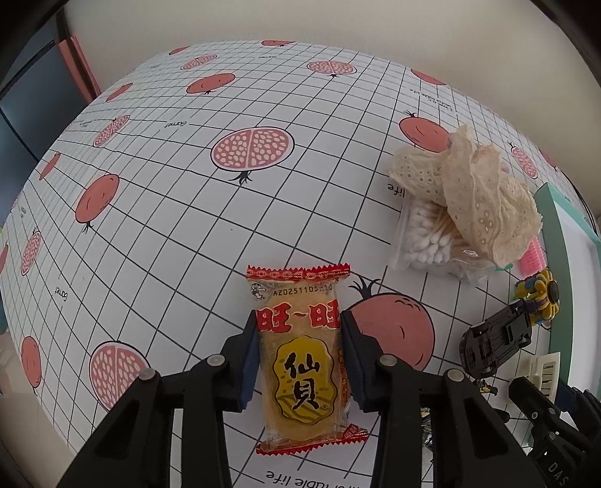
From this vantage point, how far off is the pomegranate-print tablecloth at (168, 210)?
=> 0.151 meters.
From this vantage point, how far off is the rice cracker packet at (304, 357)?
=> 0.088 meters.
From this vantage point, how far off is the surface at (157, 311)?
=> 0.120 meters.
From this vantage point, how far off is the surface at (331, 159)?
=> 0.173 meters.
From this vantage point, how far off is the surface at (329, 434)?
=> 0.075 meters.
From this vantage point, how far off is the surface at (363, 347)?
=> 0.080 meters.
